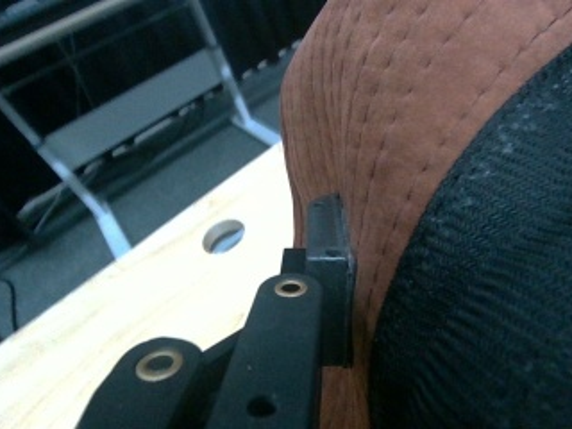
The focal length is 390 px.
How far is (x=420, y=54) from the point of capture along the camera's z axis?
7.7 cm

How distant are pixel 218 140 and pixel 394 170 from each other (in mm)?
1833

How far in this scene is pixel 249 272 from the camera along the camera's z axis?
390 millimetres

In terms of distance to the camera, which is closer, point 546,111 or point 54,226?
point 546,111

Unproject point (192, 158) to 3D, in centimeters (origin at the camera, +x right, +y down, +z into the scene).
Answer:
(-42.6, -25.8, 181.2)

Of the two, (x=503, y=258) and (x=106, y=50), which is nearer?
(x=503, y=258)

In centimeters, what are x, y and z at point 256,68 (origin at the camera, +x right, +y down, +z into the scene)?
(-16.9, -85.9, 230.1)

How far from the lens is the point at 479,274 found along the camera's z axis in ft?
0.20

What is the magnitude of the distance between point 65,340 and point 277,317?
41.8cm

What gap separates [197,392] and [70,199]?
209.4 cm

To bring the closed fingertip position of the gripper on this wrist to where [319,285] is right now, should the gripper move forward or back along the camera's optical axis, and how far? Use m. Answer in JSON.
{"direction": "back", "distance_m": 0.034}

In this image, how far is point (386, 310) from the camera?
7.4 cm

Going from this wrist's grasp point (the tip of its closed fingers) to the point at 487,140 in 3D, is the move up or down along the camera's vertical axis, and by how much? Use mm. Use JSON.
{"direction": "up", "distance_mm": 20}

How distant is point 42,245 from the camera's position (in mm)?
1693

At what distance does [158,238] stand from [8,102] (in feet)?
4.28

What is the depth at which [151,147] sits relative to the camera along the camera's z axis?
6.625ft

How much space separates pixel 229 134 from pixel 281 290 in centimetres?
183.5

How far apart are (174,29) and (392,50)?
200.5cm

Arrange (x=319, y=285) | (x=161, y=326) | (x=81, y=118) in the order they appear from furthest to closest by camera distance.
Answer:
(x=81, y=118) → (x=161, y=326) → (x=319, y=285)

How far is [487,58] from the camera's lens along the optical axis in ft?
0.23

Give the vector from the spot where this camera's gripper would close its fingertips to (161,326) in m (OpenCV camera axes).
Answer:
(-0.135, 0.099, 0.265)

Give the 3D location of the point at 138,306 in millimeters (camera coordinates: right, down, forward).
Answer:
(-150, 94, 408)

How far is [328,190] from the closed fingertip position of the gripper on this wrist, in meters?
0.02

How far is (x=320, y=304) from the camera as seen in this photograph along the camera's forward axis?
0.07 meters

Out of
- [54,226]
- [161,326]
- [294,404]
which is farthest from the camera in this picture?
[54,226]

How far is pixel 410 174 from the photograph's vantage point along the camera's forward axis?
2.98 inches

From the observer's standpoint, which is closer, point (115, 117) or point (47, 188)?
point (115, 117)
